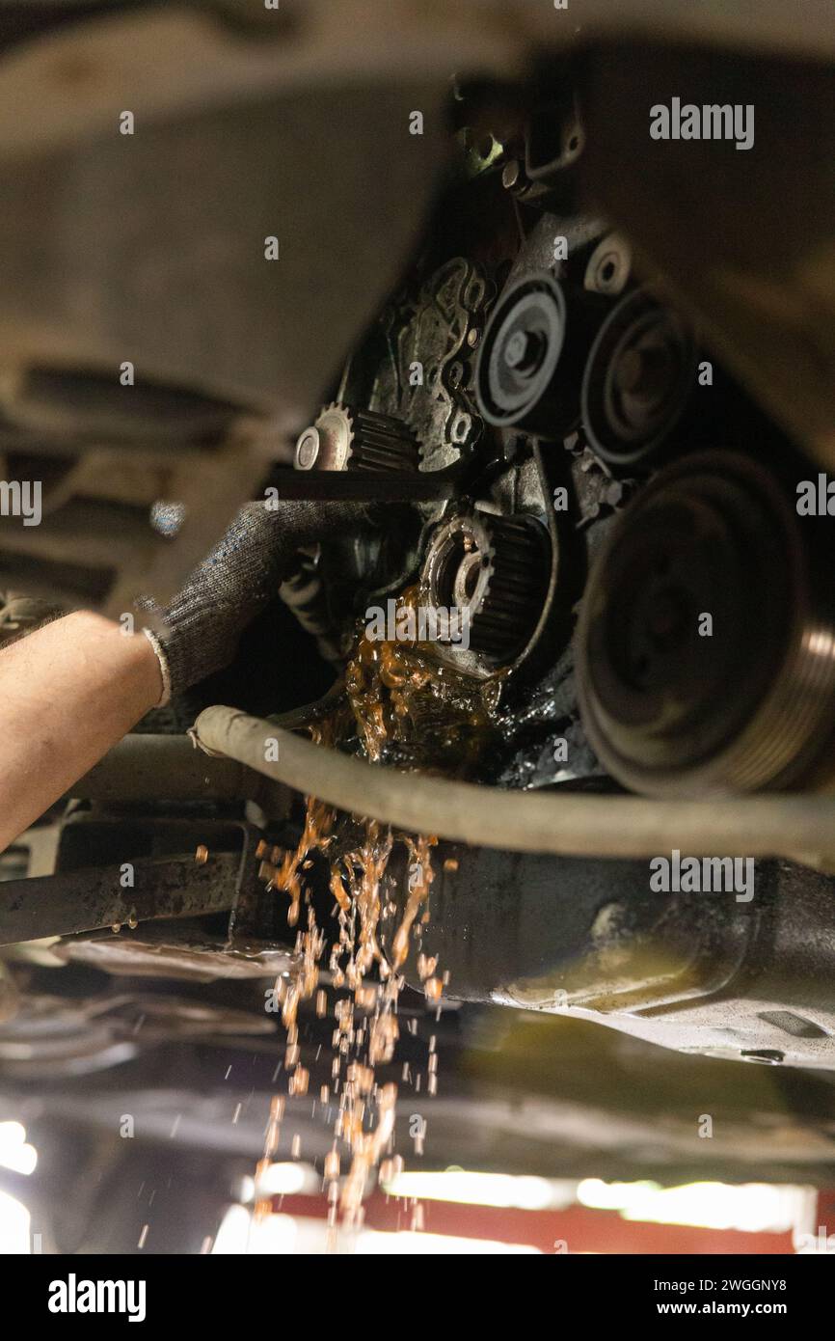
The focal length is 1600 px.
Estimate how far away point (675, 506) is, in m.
0.638
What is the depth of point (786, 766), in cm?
61.3
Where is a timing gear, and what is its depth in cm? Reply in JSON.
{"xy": [357, 443], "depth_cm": 82.3}
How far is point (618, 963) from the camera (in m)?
0.715
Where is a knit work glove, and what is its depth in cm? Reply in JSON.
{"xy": [236, 585], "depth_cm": 83.5}
